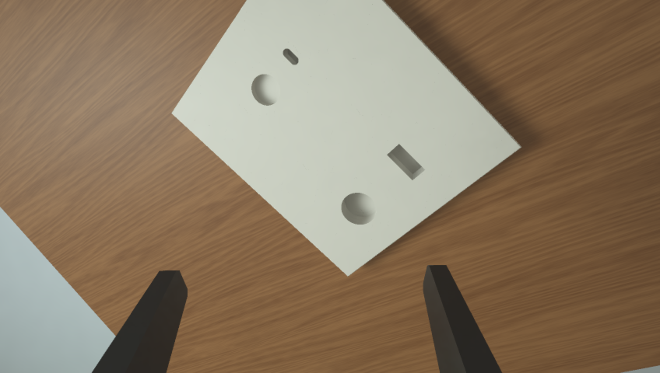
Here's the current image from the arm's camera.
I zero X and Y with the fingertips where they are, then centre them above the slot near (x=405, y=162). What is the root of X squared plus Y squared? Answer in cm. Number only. 2.9
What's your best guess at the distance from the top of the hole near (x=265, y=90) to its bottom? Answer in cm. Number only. 0.5
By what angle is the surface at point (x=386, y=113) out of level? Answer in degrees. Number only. 0
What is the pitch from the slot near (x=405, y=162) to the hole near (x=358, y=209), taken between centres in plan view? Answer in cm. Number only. 4.6
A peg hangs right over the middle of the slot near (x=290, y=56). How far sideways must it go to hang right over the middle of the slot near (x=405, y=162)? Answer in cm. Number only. 9.6
